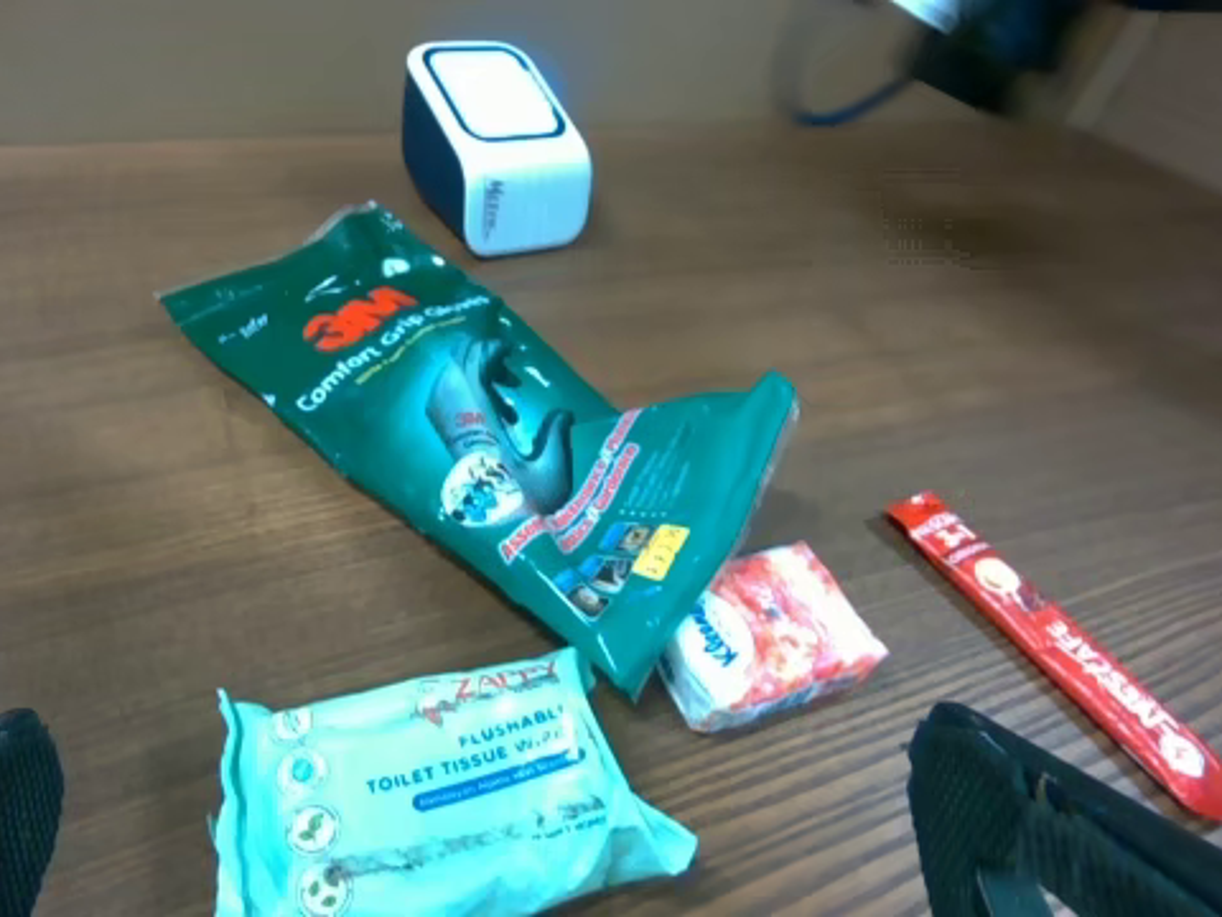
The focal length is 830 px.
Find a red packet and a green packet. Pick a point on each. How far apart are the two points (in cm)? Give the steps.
Red packet: at (1078, 663), depth ~ 31.3 cm
Green packet: at (431, 798), depth ~ 22.3 cm
Offset in the image plane ~ 24.2 cm
Depth offset = 31.3 - 22.3 = 9.0 cm
Distance = sqrt(offset in the image plane**2 + depth offset**2) = sqrt(24.2**2 + 9.0**2) = 25.8 cm
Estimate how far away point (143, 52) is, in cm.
53.2
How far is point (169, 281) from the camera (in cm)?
44.2
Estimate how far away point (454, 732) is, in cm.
23.4
